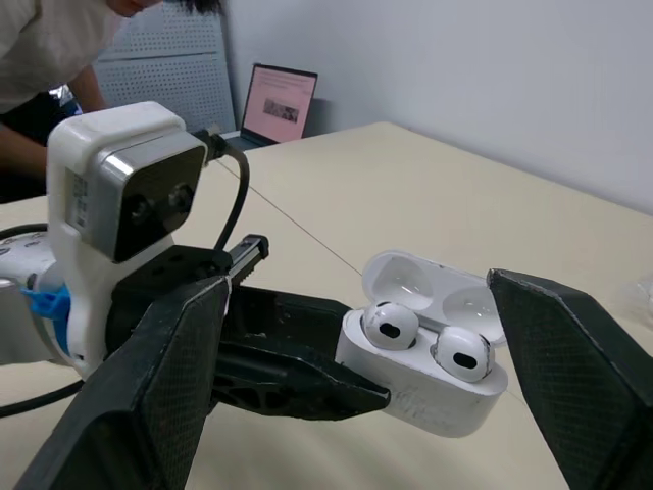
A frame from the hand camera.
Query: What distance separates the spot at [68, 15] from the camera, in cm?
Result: 81.7 cm
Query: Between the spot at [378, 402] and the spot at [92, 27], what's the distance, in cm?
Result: 104.7 cm
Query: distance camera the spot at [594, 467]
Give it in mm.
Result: 65 mm
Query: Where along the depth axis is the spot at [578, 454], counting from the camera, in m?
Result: 0.069 m
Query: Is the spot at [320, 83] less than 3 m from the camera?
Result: Yes
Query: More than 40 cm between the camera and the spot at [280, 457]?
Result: No
